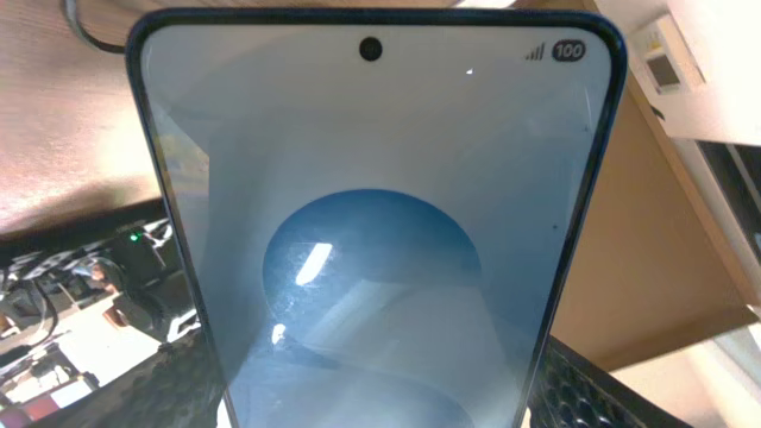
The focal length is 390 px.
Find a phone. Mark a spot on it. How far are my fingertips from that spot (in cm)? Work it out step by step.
Where the fingertips would meet: at (377, 351), depth ≈ 9.5 cm
Phone: at (376, 138), depth ≈ 6.4 cm
Ahead = object depth - fingertip depth = 6.4 - 9.5 = -3.1 cm
Right of the fingertips ≈ 0.0 cm
Down from the fingertips ≈ -4.6 cm
Total distance = sqrt(ahead^2 + right^2 + down^2) = sqrt((-3.1)^2 + 0.0^2 + (-4.6)^2) = 5.5 cm
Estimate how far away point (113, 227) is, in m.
0.473
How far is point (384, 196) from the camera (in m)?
0.068
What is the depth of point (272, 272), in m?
0.076
